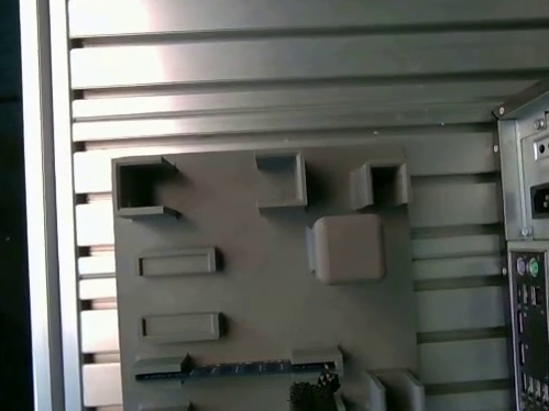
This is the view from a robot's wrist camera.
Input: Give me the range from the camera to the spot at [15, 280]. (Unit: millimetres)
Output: About 1103 mm.
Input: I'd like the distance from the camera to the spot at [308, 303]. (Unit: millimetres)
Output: About 314 mm.
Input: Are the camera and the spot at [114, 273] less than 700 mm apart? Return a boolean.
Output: True
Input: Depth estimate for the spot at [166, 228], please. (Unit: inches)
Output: About 12.6 in.
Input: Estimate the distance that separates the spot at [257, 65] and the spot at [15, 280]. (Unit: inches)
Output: About 41.1 in.
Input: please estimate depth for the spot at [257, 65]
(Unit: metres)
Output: About 0.337 m.
